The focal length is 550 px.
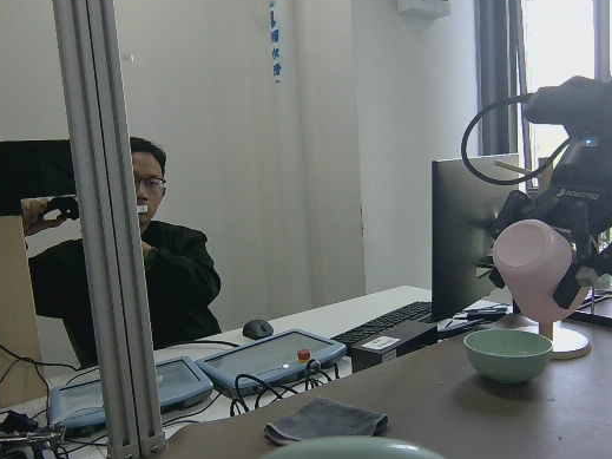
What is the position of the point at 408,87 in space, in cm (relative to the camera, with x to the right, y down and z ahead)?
(50.4, -69.4, 271.6)

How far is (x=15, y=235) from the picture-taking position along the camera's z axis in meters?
1.142

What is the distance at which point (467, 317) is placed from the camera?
1.389 metres

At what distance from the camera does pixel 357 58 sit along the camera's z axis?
2.490 m

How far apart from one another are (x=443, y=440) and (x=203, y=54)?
2.441 m

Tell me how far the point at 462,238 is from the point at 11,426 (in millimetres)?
914

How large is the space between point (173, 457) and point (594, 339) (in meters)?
0.779

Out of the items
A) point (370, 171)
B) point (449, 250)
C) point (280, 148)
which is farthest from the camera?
point (280, 148)

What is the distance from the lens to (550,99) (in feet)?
1.593

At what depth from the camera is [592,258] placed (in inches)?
18.08

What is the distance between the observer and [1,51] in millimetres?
2282

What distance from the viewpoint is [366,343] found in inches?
46.41

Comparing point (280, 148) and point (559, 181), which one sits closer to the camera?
point (559, 181)

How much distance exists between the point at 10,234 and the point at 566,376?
1.080 metres

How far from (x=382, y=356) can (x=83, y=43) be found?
794 millimetres

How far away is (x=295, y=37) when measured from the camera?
2688mm

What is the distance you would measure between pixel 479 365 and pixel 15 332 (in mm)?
930

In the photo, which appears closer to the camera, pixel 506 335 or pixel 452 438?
pixel 452 438

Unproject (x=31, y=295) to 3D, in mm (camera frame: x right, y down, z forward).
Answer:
(-582, 140, 1164)

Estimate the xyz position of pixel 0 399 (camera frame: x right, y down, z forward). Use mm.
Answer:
(-633, 352, 1128)

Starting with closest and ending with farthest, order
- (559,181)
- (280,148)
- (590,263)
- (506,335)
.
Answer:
(590,263), (559,181), (506,335), (280,148)

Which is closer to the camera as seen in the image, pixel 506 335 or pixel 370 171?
pixel 506 335

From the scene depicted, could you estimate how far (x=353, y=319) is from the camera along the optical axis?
1567 millimetres
